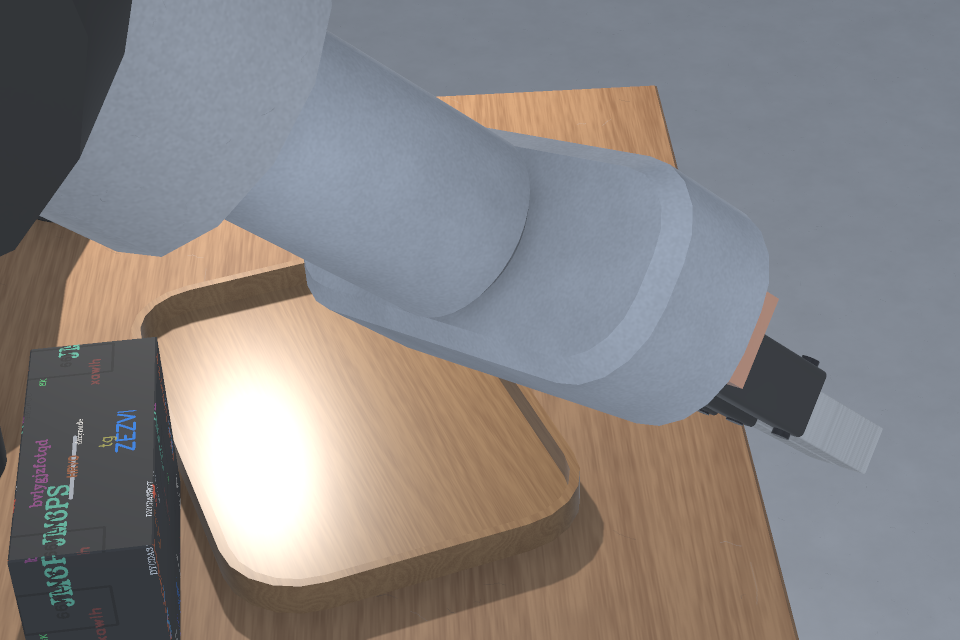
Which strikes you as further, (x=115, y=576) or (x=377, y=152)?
(x=115, y=576)

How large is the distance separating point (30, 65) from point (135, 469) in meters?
0.622

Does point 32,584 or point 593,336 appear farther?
point 32,584

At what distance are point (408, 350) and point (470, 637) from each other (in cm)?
23.6

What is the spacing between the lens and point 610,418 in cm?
105.9

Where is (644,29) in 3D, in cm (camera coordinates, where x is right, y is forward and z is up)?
(24.0, 277.3, 42.3)

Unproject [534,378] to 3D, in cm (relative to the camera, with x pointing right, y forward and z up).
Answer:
(1.1, 39.1, -1.2)

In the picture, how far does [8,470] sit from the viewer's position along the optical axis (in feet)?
3.408

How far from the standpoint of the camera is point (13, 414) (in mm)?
1079

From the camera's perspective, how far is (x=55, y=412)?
3.014 feet

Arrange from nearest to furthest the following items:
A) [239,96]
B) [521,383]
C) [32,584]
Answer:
[239,96]
[521,383]
[32,584]

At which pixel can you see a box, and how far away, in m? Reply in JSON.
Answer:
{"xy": [97, 497], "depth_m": 0.866}

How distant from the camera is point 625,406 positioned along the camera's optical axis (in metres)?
0.383

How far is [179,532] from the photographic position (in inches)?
38.77

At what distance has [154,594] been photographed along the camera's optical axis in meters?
0.855

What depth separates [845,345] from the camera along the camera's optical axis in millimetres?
2127

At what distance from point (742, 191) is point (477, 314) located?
2037mm

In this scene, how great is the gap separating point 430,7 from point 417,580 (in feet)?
6.539
